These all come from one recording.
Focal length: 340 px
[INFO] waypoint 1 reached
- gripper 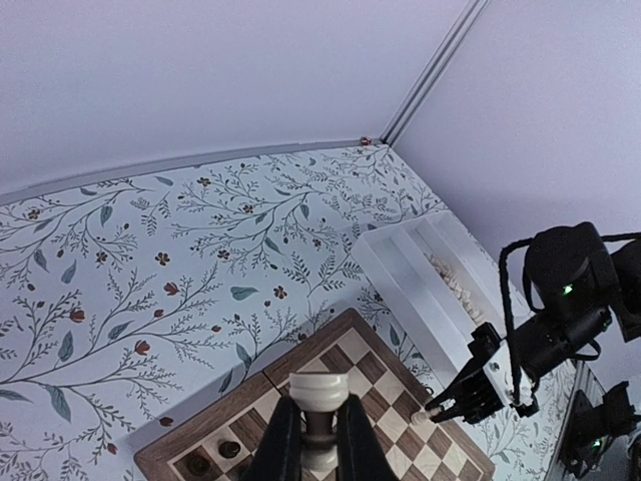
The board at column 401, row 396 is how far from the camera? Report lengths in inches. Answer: It's about 13.5 in away.
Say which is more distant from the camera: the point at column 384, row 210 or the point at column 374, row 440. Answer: Farther: the point at column 384, row 210
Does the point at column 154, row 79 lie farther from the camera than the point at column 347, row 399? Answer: yes
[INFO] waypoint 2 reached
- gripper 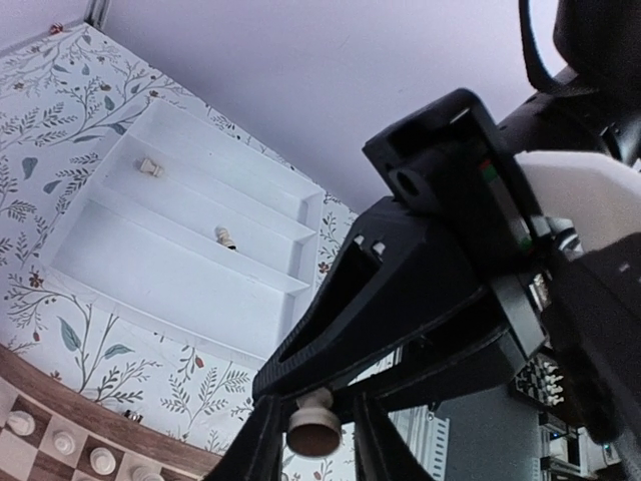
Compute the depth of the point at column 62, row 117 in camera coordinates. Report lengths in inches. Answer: It's roughly 12.5 in from the lens.
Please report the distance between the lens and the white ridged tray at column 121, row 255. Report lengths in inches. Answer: 11.6 in, roughly.
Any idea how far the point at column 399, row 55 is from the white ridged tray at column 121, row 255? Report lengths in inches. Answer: I'd say 17.3 in.
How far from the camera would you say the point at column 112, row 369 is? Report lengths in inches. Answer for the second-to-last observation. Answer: Close to 10.2 in.
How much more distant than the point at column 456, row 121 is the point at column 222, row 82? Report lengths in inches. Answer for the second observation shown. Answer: It's 17.2 in deeper.
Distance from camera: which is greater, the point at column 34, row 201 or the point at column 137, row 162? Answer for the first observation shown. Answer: The point at column 137, row 162 is the more distant one.
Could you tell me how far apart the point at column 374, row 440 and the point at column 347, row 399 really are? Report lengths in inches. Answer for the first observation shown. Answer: Estimated: 0.7 in.
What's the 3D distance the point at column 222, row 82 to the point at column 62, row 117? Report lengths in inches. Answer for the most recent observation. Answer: I'd say 10.7 in.
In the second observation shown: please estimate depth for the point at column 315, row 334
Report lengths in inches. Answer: Maybe 4.5 in.
